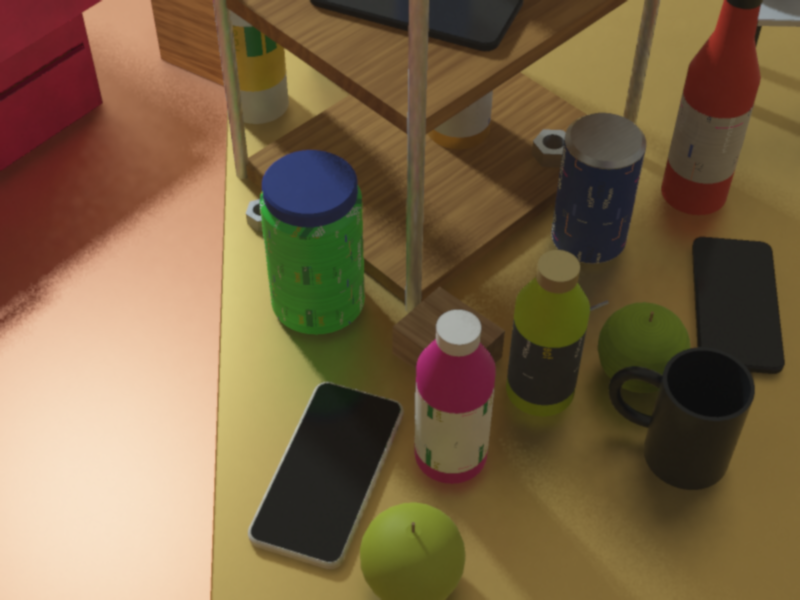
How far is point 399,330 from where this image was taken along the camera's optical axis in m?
1.001

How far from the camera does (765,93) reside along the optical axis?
124.0 centimetres

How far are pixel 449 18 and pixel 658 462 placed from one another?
373 mm

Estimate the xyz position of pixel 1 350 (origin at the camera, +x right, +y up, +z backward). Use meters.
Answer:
(-0.573, -0.073, -1.813)

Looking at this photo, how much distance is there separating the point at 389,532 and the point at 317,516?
0.090 m

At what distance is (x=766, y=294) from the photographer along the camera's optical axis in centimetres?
106.1

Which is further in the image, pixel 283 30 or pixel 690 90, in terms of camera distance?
pixel 690 90

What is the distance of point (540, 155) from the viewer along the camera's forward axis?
3.750 feet

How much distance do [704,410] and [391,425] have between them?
0.791 ft

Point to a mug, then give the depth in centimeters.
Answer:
(681, 432), 89.9 centimeters

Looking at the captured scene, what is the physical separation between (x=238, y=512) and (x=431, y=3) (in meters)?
0.417

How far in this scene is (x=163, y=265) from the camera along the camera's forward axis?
192.0 cm

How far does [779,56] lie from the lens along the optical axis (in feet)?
4.190

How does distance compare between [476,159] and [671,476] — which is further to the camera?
[476,159]

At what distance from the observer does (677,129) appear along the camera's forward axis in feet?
3.566

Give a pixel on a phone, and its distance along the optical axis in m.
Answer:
[738, 301], 1.056 m

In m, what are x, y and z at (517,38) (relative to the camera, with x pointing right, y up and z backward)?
(0.090, 0.201, -0.966)

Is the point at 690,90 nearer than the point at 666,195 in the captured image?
Yes

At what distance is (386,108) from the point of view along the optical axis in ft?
3.021
